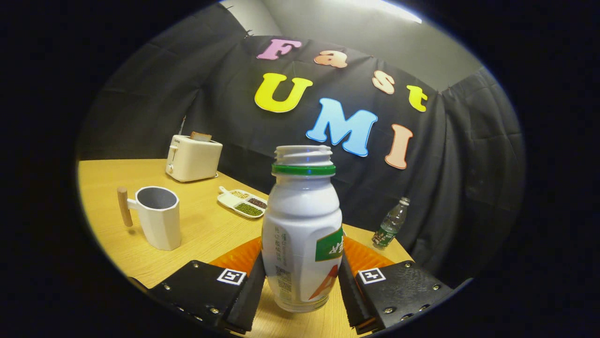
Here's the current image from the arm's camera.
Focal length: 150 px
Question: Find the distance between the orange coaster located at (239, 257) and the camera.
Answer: Around 92 mm.

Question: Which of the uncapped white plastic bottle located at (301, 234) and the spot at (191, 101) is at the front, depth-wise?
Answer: The uncapped white plastic bottle located at (301, 234), it seems.

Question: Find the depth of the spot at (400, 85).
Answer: It's 698 mm away.

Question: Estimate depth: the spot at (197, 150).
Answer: 458 mm.

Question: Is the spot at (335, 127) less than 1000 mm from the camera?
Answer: yes

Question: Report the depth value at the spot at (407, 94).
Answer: Close to 699 mm.

